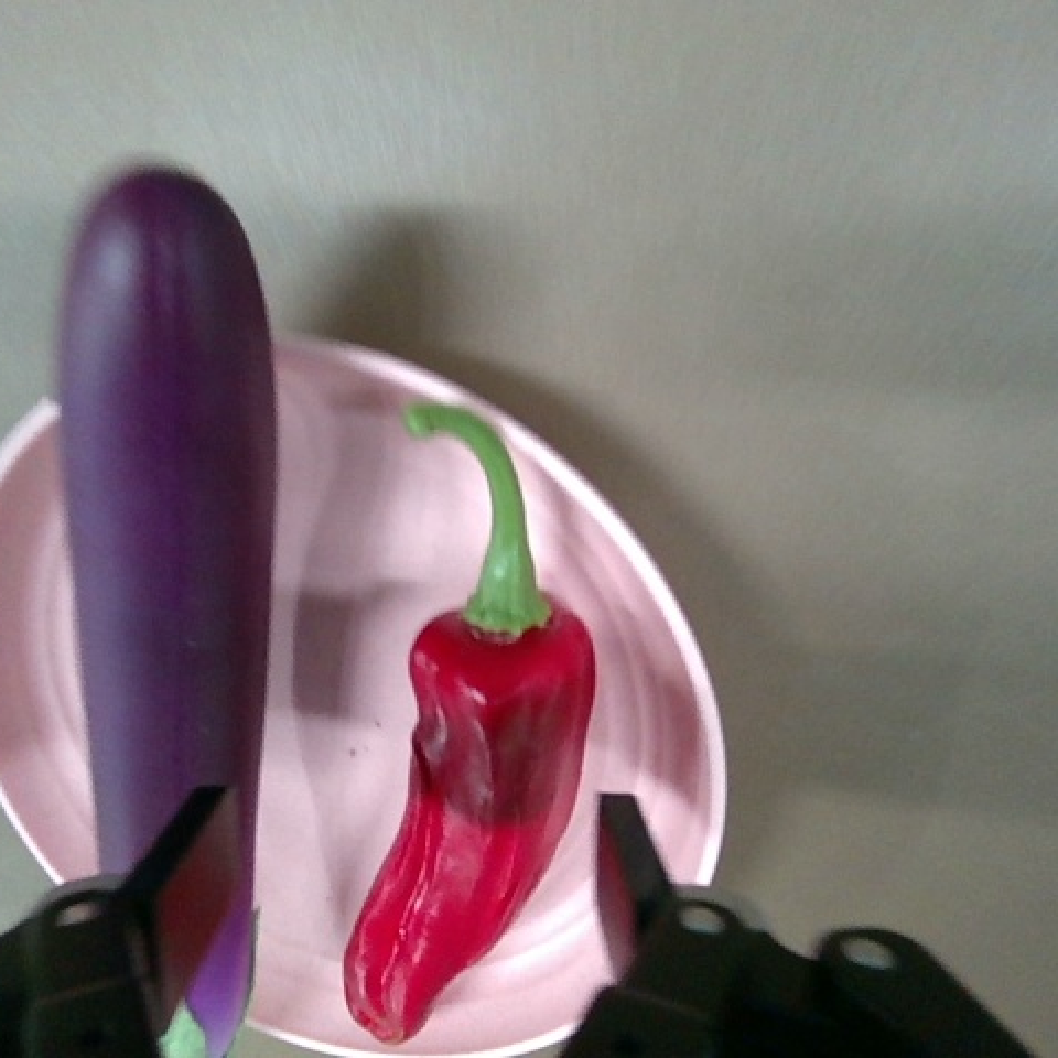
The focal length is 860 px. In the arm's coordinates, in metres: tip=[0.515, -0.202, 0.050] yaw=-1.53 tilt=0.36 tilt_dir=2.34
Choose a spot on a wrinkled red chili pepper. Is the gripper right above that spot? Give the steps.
Wrinkled red chili pepper: pixel (481, 821)
Spot straight below the gripper: (436, 815)
Offset right in the picture ≈ 0.010 m
Offset up in the picture ≈ 0.002 m
Picture right, in the arm's axes = (cos(yaw), sin(yaw)) = (cos(-1.53), sin(-1.53)) = (0.041, -0.999)
Picture up, in the arm's axes = (-sin(yaw), cos(yaw)) = (0.999, 0.041)
Move = offset right · picture right + offset up · picture up = 0.010 · (0.041, -0.999) + 0.002 · (0.999, 0.041) = (0.002, -0.010) m
Target = tip + move = (0.515, -0.202) + (0.002, -0.010) = (0.517, -0.212) m
Length of the move = √(0.002² + (-0.010)²) = 0.010 m
Lined up (within 0.02 m)? 0.010 < 0.02, so yes
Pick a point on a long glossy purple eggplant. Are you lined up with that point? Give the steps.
Long glossy purple eggplant: pixel (164, 554)
Spot straight below the gripper: (436, 815)
Offset right in the picture ≈ -0.041 m
Offset up in the picture ≈ 0.062 m
Picture right, in the arm's axes = (cos(yaw), sin(yaw)) = (cos(-1.53), sin(-1.53)) = (0.041, -0.999)
Picture up, in the arm's axes = (-sin(yaw), cos(yaw)) = (0.999, 0.041)
Move = offset right · picture right + offset up · picture up = -0.041 · (0.041, -0.999) + 0.062 · (0.999, 0.041) = (0.060, 0.044) m
Target = tip + move = (0.515, -0.202) + (0.060, 0.044) = (0.575, -0.158) m
Length of the move = √(0.060² + 0.044²) = 0.074 m
Lined up (within 0.02 m)? 0.074 ≥ 0.02, so no
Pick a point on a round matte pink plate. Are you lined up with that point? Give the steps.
Round matte pink plate: pixel (649, 662)
Spot straight below the gripper: (436, 815)
Offset right in the picture ≈ 0.040 m
Offset up in the picture ≈ 0.029 m
Picture right, in the arm's axes = (cos(yaw), sin(yaw)) = (cos(-1.53), sin(-1.53)) = (0.041, -0.999)
Picture up, in the arm's axes = (-sin(yaw), cos(yaw)) = (0.999, 0.041)
Move = offset right · picture right + offset up · picture up = 0.040 · (0.041, -0.999) + 0.029 · (0.999, 0.041) = (0.031, -0.039) m
Target = tip + move = (0.515, -0.202) + (0.031, -0.039) = (0.546, -0.241) m
Length of the move = √(0.031² + (-0.039)²) = 0.050 m
Lined up (within 0.02 m)? 0.050 ≥ 0.02, so no
